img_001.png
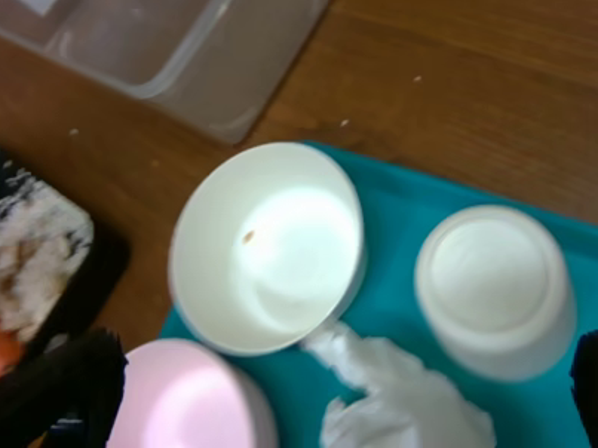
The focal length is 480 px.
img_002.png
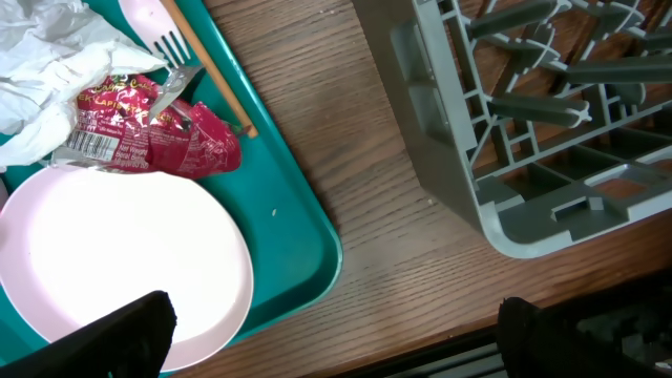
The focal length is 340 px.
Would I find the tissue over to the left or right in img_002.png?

left

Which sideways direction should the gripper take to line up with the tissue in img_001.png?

right

